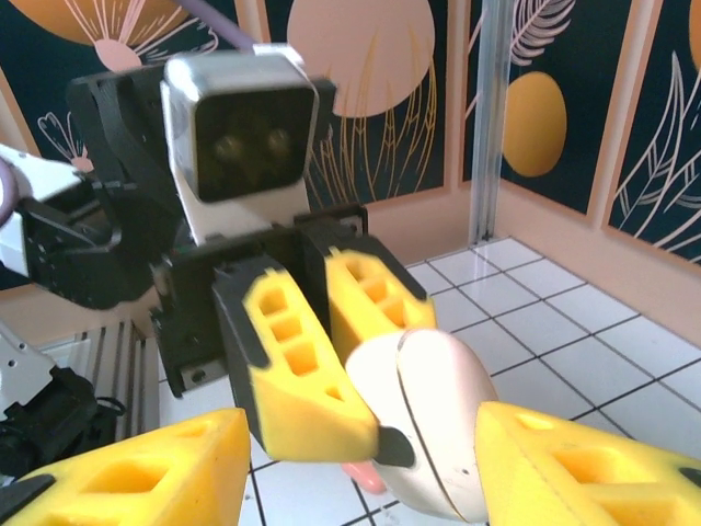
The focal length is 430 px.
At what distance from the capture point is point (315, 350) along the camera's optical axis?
13.0 cm

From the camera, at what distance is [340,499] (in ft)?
1.468

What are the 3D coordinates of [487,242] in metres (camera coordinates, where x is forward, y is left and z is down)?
(0.883, -0.281, -0.051)

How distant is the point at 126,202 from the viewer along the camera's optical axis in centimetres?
21.7

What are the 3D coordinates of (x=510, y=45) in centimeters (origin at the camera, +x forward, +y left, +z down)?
(75.9, -28.4, -39.3)

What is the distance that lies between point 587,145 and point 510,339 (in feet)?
1.068

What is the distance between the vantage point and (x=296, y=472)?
1.566ft

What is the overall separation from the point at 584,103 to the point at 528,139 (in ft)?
0.432

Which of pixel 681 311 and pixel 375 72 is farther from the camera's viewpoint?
pixel 375 72

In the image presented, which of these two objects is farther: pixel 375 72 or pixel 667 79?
pixel 375 72

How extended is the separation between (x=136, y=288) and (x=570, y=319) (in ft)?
2.032

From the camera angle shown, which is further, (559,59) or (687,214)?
(559,59)

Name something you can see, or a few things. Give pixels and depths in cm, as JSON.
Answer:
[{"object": "cream-white oval capsule", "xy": [432, 423], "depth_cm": 10.4}]

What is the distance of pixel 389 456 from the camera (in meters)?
0.116

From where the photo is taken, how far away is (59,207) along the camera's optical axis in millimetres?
249

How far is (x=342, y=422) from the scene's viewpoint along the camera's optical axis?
0.114 m

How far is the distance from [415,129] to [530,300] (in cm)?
36.8

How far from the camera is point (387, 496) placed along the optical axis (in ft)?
1.459
